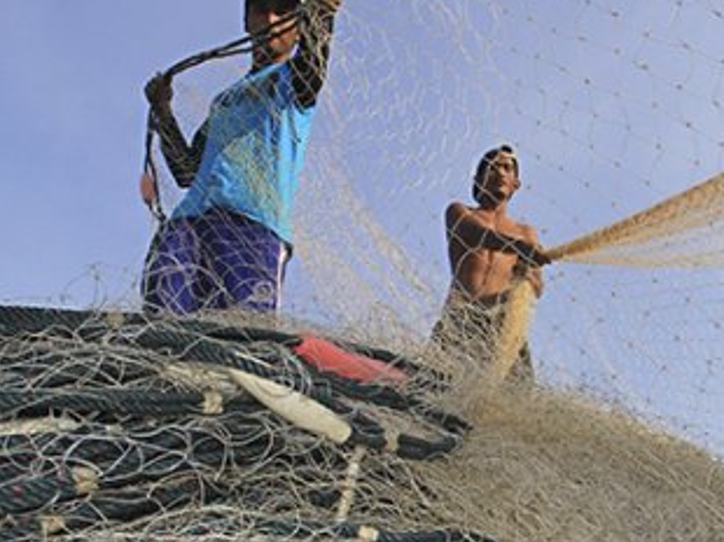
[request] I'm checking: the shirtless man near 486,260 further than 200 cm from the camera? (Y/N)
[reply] Y
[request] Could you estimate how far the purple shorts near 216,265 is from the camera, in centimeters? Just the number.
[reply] 349.3
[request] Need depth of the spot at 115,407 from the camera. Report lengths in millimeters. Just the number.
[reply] 1970
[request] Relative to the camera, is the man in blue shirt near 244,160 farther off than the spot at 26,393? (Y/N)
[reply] Y
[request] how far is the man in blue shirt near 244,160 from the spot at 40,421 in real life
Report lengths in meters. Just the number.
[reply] 1.813
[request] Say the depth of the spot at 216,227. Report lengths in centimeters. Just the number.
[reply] 352.7
